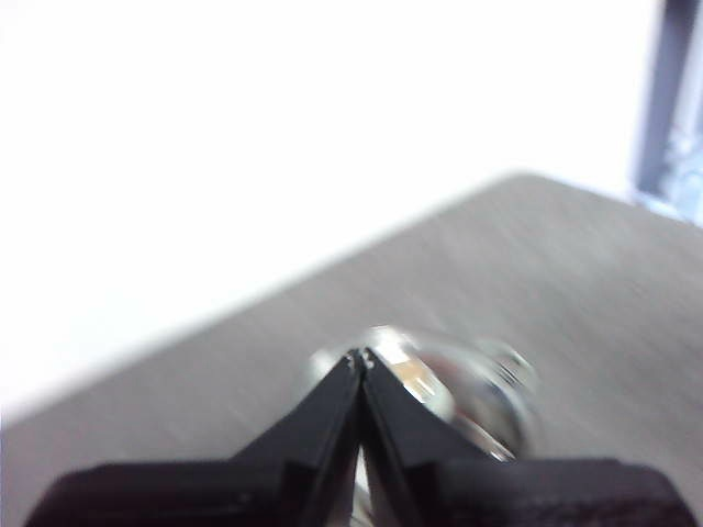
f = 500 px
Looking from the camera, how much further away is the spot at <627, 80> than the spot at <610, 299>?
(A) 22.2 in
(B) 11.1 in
(A)
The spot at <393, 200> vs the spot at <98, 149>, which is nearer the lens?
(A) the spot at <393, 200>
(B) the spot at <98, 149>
(B)
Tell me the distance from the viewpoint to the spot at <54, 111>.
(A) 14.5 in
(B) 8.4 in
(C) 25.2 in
(C)
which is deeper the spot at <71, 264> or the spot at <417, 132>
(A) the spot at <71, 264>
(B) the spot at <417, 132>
(B)
